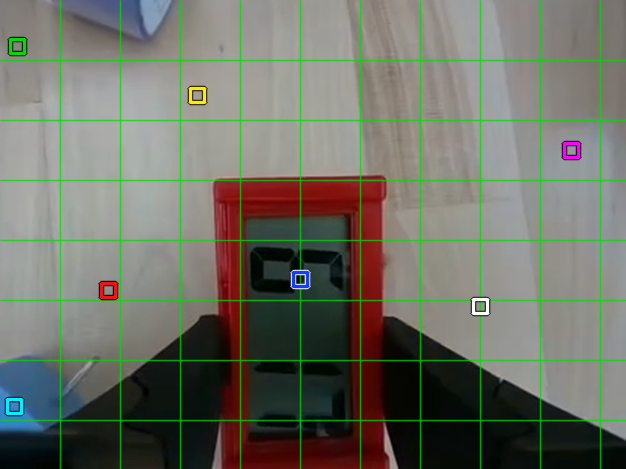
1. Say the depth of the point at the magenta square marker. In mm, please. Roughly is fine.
170
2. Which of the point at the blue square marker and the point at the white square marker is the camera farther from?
point at the white square marker
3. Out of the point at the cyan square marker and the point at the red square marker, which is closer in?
point at the cyan square marker
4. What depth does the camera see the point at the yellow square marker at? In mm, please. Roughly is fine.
149
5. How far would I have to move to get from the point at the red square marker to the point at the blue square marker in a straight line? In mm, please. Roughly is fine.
70
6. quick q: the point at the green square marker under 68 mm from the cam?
No.
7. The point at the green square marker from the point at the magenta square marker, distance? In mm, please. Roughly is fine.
178
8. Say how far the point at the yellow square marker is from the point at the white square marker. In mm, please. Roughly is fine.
109
